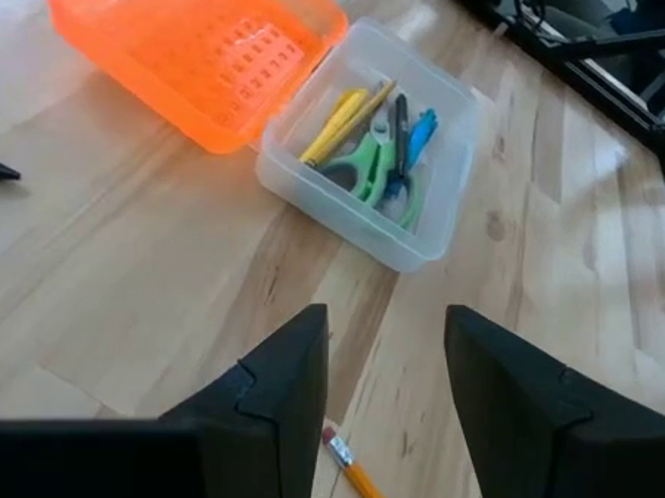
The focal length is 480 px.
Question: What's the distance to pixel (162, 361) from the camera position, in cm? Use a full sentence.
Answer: The depth of pixel (162, 361) is 21.9 cm.

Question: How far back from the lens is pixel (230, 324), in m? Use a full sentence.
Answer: Measured from the camera, pixel (230, 324) is 0.243 m away.

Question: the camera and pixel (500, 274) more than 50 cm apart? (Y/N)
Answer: N

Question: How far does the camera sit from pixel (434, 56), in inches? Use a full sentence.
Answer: From the lens, pixel (434, 56) is about 20.4 in away.

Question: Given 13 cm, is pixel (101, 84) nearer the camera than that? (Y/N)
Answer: N

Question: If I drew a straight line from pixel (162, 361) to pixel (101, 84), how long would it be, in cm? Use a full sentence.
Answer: The distance from pixel (162, 361) to pixel (101, 84) is 17.6 cm.

